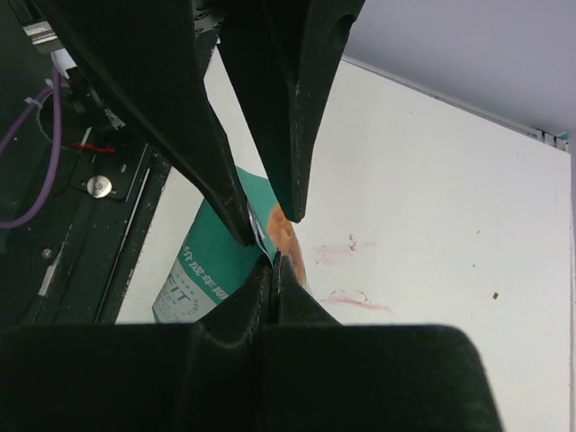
Estimate how far from the lens the point at (52, 208) is.
approximately 44.2 centimetres
How far does the point at (52, 208) sit from the point at (315, 209)?
approximately 35.0 centimetres
Give me the range from the camera to the point at (315, 296).
approximately 50.2 centimetres
The point at (389, 107) is how far from the camera?
approximately 61.1 centimetres
